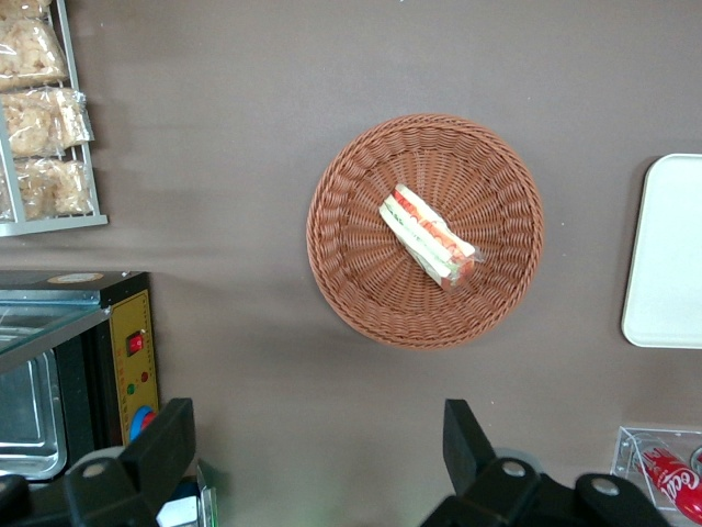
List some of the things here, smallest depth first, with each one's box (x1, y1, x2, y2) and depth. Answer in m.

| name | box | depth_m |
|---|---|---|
| black yellow toaster oven | [0, 271, 159, 482] | 0.480 |
| bagged bread | [0, 19, 68, 91] | 0.506 |
| bagged bread | [0, 92, 64, 157] | 0.514 |
| gray metal rack | [0, 0, 107, 237] | 0.526 |
| bagged bread | [15, 158, 93, 215] | 0.542 |
| brown wicker basket | [307, 114, 544, 350] | 0.562 |
| red soda bottle | [634, 434, 702, 525] | 0.574 |
| white tray | [622, 154, 702, 349] | 0.599 |

